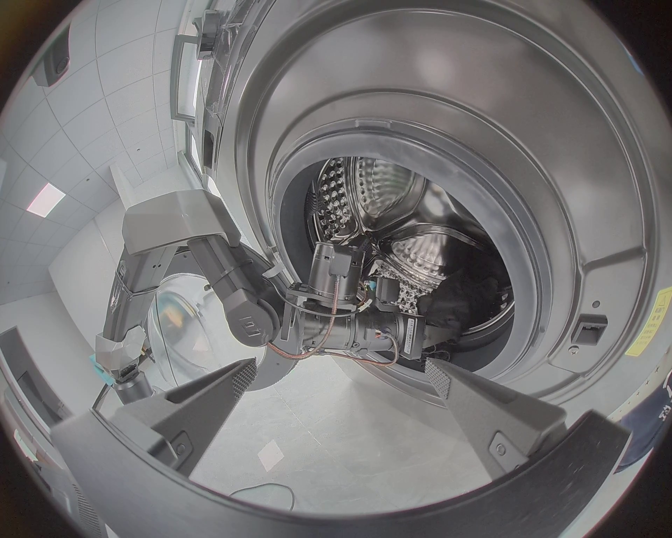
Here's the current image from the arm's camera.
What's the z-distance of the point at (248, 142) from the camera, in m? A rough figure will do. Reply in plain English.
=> The estimated depth of the point at (248, 142) from the camera is 0.16 metres.
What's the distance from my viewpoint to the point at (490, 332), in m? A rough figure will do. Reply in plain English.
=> In camera coordinates, the point at (490, 332) has a depth of 0.17 metres.
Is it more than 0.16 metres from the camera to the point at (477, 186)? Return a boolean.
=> false
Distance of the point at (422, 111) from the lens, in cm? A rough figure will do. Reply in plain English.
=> In this image, the depth of the point at (422, 111) is roughly 6 centimetres.
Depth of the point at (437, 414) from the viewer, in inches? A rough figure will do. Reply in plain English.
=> The distance from the camera to the point at (437, 414) is 10 inches.
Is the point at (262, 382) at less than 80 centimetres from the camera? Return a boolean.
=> true
